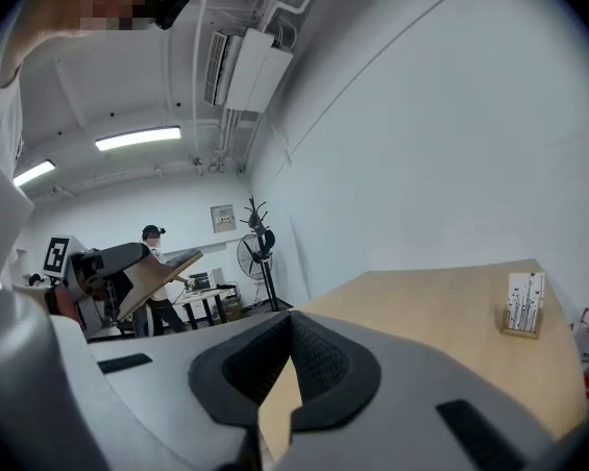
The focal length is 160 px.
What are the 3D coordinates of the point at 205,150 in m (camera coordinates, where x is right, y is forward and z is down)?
(-1.756, 2.645, -1.693)

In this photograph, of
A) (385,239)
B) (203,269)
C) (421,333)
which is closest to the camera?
(421,333)

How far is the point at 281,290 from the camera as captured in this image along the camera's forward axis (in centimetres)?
290.7

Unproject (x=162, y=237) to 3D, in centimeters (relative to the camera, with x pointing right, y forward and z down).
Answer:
(-261.1, 255.2, 3.9)

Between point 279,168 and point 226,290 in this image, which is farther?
point 279,168

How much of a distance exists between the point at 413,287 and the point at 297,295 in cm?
191.6

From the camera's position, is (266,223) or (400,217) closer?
(400,217)

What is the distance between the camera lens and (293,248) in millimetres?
2154

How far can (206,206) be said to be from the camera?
117.84 inches

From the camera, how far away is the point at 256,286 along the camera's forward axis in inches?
126.17

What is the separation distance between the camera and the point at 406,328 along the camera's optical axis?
38.0 centimetres

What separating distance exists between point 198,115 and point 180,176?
4.984 ft

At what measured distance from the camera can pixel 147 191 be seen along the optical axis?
2497 mm

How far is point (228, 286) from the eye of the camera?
192.5 centimetres

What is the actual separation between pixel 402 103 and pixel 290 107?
4.630ft

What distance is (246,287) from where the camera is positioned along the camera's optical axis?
3.12 m

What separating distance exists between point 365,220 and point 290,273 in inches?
63.26
